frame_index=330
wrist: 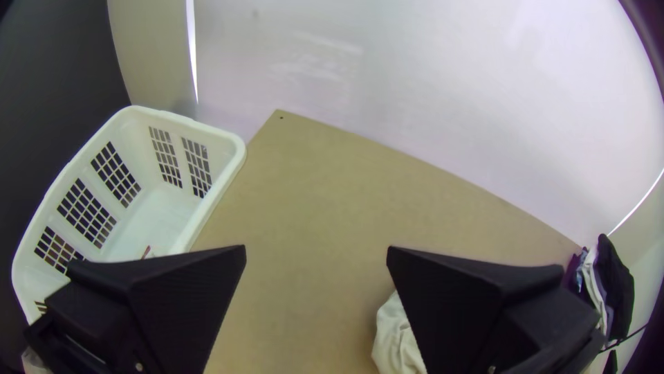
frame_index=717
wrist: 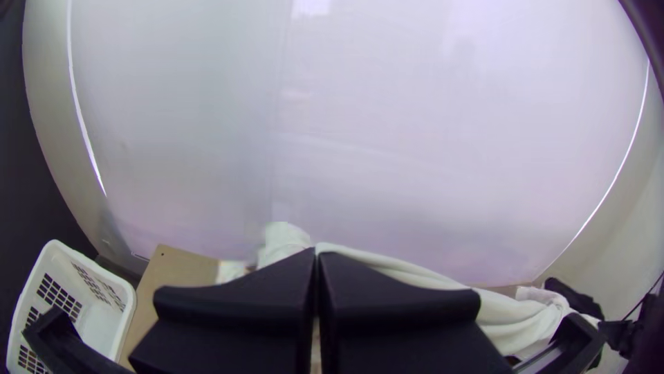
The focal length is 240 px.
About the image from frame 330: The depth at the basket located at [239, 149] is 405 millimetres.
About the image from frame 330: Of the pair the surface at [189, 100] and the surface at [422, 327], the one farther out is the surface at [189, 100].
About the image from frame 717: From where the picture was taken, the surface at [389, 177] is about 444 millimetres away.
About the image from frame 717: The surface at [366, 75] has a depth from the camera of 333 millimetres.
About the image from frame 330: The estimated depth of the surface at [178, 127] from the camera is 434 millimetres.
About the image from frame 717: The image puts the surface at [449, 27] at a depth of 261 millimetres.
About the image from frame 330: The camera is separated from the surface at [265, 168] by 403 millimetres.
